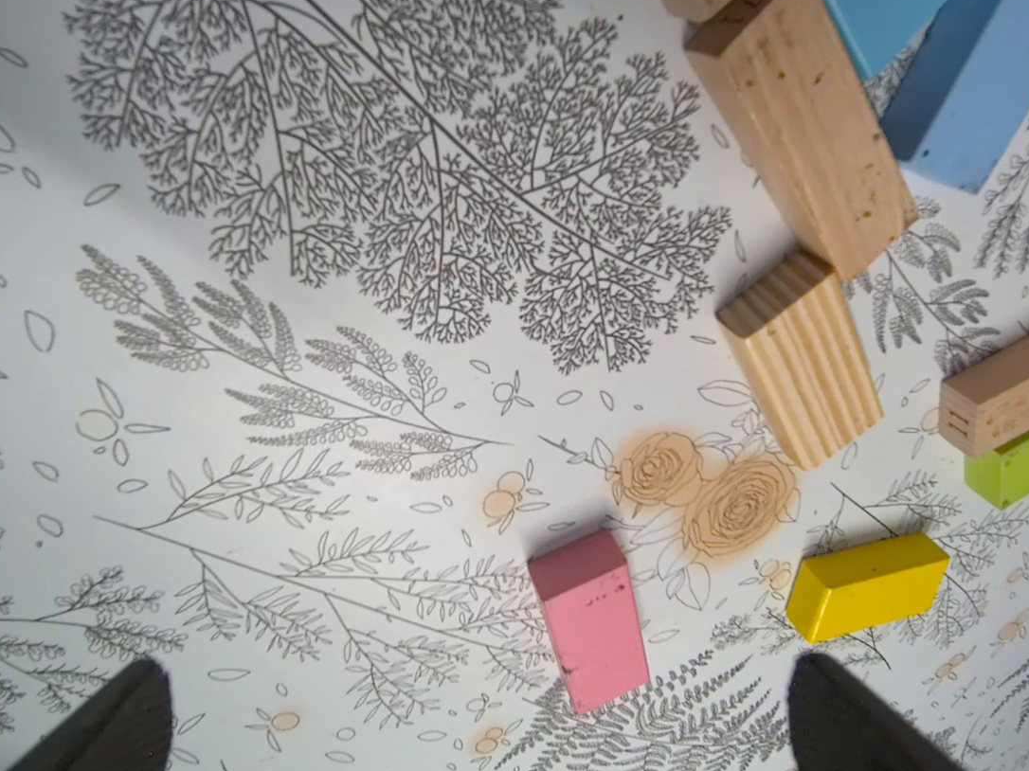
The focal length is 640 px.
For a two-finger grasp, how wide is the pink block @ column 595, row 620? ~2.9 cm
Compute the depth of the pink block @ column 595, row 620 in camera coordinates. ~20.0 cm
